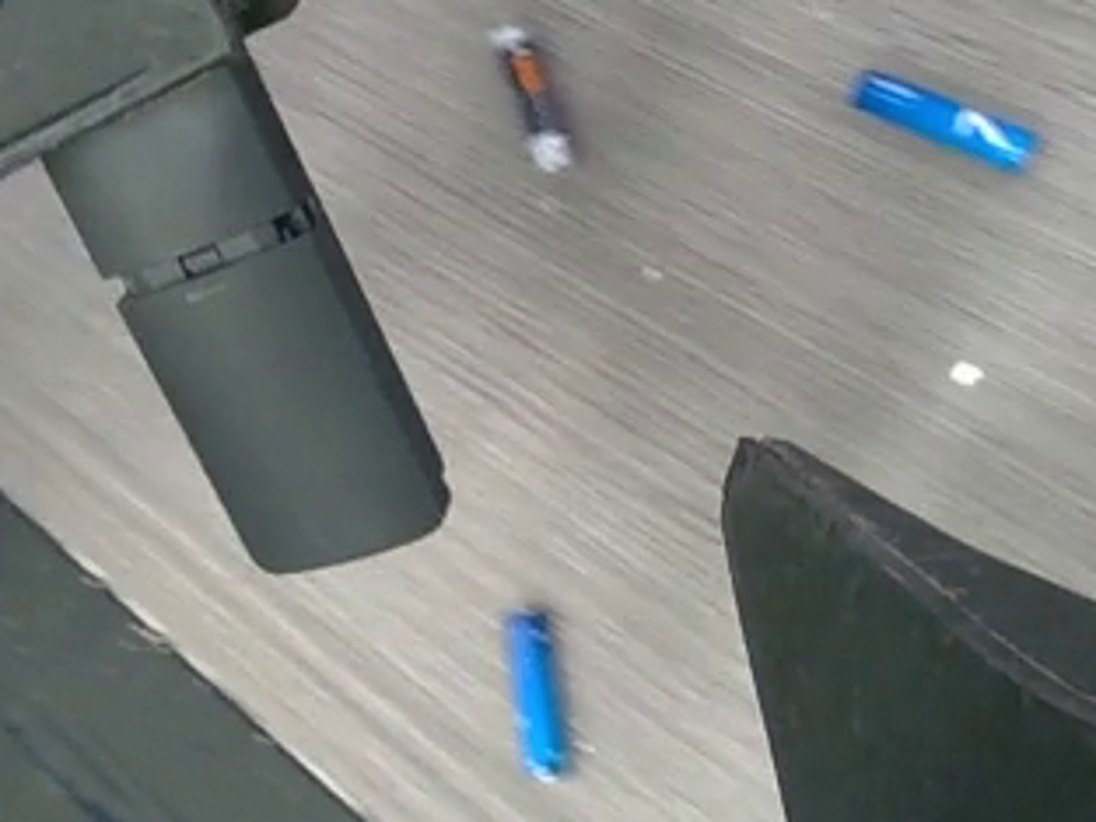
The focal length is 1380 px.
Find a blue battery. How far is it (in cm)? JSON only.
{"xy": [887, 99], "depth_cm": 32.4}
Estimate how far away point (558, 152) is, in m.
0.365
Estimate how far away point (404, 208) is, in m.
0.395
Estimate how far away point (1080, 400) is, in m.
0.308
